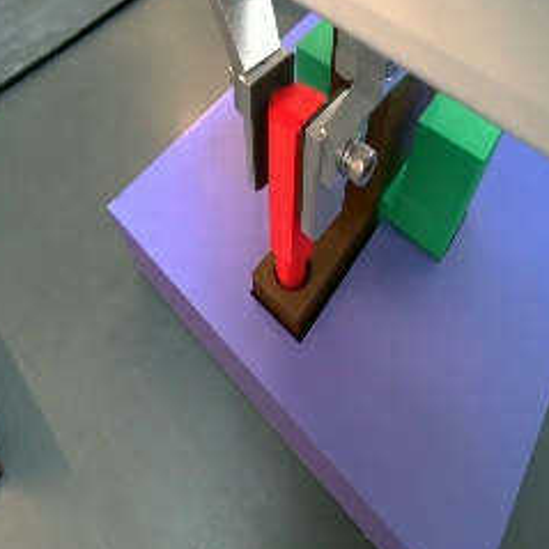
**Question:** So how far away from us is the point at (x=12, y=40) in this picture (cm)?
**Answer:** ~35.3cm

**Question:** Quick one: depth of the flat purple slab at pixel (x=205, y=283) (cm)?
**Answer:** ~19.1cm

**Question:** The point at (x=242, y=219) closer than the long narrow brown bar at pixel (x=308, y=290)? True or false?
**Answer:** False

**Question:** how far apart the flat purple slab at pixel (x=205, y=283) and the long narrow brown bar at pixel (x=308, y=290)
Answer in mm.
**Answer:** ~56mm

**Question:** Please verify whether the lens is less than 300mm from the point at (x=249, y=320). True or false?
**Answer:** True

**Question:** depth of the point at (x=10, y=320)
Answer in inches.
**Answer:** ~9.8in

